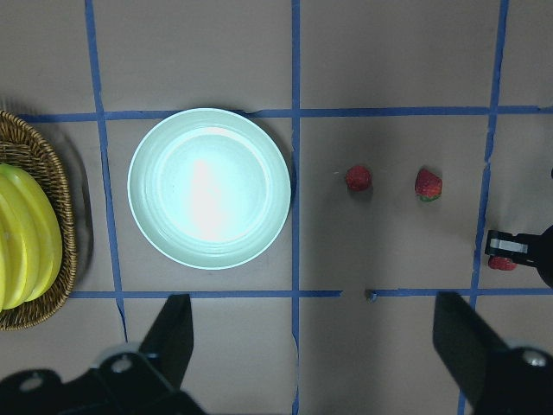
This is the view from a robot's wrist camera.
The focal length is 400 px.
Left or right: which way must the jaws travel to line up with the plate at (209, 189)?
Left.
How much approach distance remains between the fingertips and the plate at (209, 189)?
About 0.345 m along the axis.
